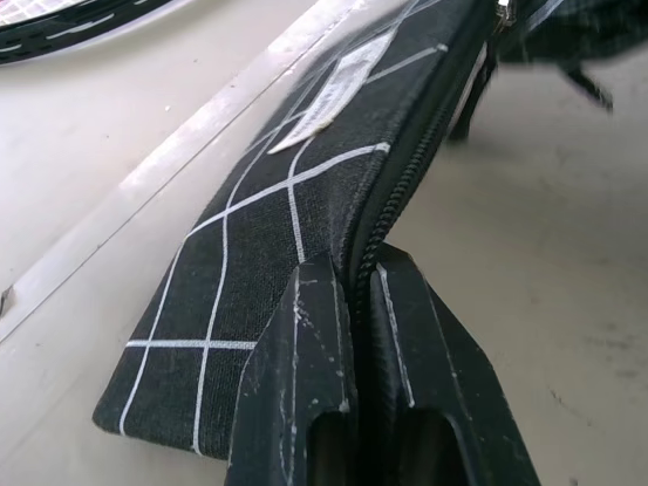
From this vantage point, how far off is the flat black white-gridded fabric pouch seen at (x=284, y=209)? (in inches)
It's about 5.0 in away.
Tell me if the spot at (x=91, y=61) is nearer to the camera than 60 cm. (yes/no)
Yes.
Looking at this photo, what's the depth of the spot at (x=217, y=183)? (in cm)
Roughly 20.8 cm from the viewpoint.
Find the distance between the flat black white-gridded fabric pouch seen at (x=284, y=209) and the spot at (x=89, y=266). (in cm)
Around 10.9 cm, point to point.
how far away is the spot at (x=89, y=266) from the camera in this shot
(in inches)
Its depth is about 7.4 in.
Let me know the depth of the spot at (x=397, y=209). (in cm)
The camera is 8.6 cm from the spot at (x=397, y=209).
